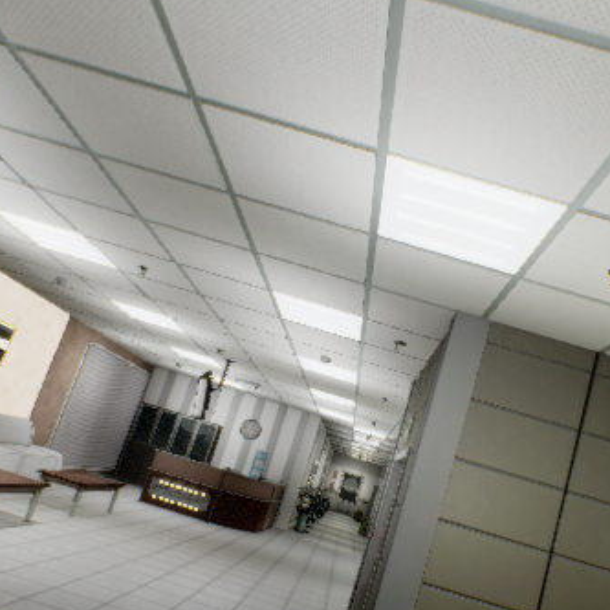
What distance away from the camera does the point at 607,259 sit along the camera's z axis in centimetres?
324

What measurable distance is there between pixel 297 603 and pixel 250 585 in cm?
73

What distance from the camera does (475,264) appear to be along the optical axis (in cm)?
392

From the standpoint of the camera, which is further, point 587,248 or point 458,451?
point 458,451

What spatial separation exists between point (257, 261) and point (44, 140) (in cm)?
181

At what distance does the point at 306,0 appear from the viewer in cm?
233

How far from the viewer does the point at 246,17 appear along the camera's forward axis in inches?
99.9

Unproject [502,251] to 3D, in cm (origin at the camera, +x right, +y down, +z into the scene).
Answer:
(124, -31, 359)

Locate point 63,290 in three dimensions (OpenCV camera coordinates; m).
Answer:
(-3.78, -0.15, 9.88)

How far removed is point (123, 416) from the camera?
1580 cm

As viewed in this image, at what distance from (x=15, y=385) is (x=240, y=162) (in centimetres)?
924

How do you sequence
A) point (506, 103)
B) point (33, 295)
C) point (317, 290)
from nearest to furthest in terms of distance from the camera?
point (506, 103) < point (317, 290) < point (33, 295)

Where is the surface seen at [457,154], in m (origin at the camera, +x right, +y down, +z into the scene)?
(0.74, -0.70, 2.86)

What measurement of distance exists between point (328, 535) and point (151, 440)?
6168mm

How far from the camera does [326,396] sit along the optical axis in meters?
12.2

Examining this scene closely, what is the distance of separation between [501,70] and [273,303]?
14.7ft

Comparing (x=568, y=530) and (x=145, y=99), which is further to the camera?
(x=568, y=530)

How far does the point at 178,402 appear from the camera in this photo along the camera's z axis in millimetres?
16949

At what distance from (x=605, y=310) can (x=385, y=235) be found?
1592mm

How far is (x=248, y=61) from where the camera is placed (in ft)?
9.15

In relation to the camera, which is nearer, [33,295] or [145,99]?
[145,99]

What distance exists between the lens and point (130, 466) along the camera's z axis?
1594cm

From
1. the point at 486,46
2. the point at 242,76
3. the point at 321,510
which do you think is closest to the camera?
the point at 486,46
